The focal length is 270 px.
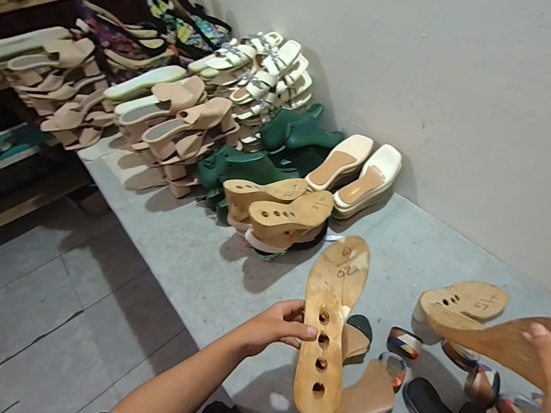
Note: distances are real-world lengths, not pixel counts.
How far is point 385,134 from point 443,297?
1.422ft

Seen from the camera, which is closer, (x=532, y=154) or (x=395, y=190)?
(x=532, y=154)

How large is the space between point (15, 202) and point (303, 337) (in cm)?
177.2

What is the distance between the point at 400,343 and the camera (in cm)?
54.7

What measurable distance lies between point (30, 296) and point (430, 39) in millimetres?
1910

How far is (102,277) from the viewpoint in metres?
1.445

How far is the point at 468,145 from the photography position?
61.3 cm

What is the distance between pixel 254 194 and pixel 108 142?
0.726 metres

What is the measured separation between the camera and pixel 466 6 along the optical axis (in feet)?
1.682

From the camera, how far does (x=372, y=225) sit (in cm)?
76.2

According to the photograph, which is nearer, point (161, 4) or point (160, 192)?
point (160, 192)

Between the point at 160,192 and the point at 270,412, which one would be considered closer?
the point at 270,412

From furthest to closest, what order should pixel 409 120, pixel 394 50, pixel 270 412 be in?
pixel 409 120, pixel 394 50, pixel 270 412

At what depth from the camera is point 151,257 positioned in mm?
711

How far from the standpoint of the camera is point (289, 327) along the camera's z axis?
1.212ft

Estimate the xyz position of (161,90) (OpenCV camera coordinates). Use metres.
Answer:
(-0.296, -0.302, 0.711)

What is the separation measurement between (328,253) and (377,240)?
35.4 cm

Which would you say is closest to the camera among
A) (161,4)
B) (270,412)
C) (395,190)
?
(270,412)

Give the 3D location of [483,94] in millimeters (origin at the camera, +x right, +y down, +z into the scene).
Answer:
(421, -226, 551)

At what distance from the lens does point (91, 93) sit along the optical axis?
0.923 metres

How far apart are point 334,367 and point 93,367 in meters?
1.255

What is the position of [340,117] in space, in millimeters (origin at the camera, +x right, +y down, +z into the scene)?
(205, -280, 858)

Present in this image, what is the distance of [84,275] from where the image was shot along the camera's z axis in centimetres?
146.0
